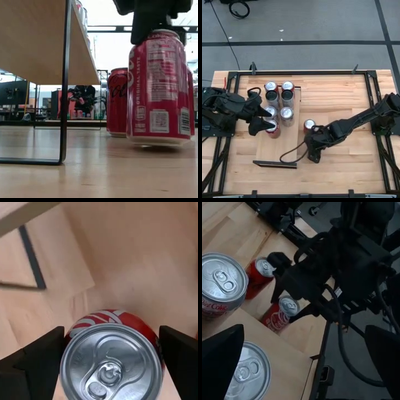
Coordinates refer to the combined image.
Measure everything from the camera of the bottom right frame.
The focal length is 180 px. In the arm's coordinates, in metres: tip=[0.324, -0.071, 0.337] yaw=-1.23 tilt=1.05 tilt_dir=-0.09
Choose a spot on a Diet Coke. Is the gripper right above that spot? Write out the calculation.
Diet Coke: at (215, 284)
Going straight down, the gripper lands at: (253, 358)
Gap right in the image ~ -0.048 m
Gap up in the image ~ 0.059 m
Image right, in the arm's axes = (cos(yaw), sin(yaw)) = (cos(-1.23), sin(-1.23)) = (0.334, -0.942)
Image up, in the arm's axes = (-sin(yaw), cos(yaw)) = (0.942, 0.334)
Move = gap right * image right + gap up * image up = -0.048 * (0.334, -0.942) + 0.059 * (0.942, 0.334) = (0.040, 0.065) m
Goal = tip + move = (0.324, -0.071) + (0.040, 0.065) = (0.364, -0.006) m
Length of the move = sqrt(0.040**2 + 0.065**2) = 0.076 m
Lined up (within 0.02 m)? 0.076 >= 0.02, so no
